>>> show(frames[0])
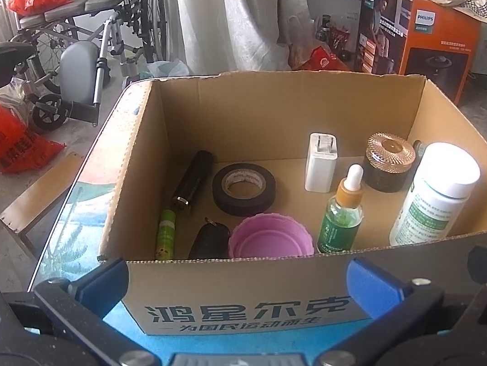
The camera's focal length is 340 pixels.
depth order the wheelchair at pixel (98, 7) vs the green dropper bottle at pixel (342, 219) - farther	the wheelchair
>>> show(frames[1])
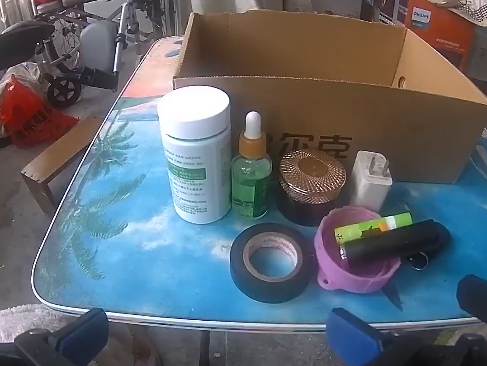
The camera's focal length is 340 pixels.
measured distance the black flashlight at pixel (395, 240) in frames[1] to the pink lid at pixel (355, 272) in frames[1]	1.6 inches
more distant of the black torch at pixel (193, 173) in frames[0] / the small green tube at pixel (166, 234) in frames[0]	the black torch
